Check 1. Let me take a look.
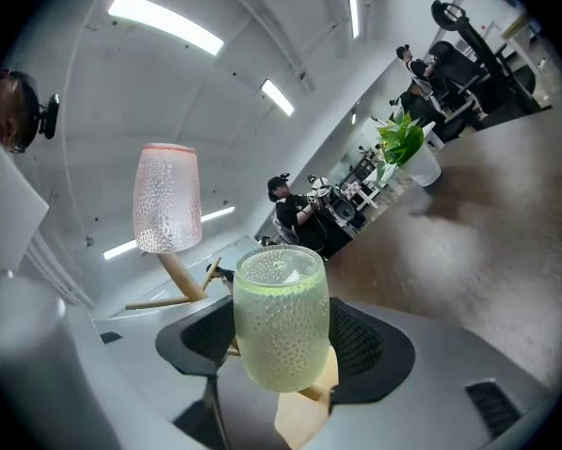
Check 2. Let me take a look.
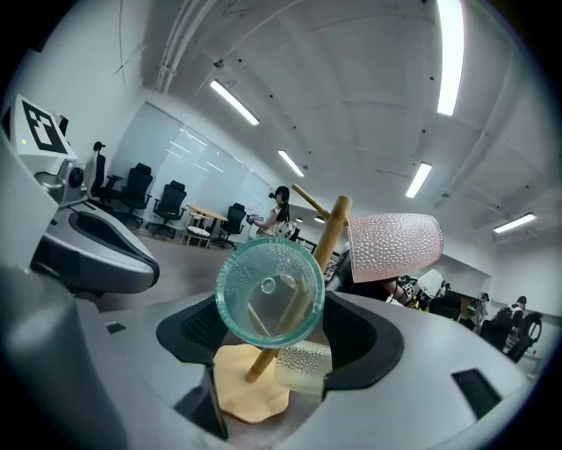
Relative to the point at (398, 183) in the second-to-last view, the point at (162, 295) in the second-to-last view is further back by 166 centimetres.
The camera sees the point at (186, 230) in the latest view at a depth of 197 centimetres.
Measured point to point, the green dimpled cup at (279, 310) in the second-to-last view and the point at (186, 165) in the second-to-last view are 15 centimetres apart.
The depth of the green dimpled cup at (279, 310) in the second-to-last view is 7 centimetres.
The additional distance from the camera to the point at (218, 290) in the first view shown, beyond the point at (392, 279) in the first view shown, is 313 centimetres.
